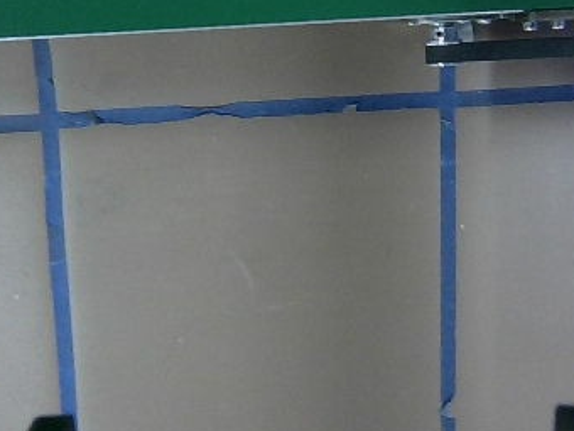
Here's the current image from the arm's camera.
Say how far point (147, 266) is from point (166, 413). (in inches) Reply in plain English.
~3.8 inches

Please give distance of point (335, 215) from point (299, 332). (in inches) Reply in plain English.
It's about 3.0 inches.

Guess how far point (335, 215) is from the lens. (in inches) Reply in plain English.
It's roughly 19.2 inches from the lens.

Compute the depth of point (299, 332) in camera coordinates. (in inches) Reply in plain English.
19.7 inches from the camera.

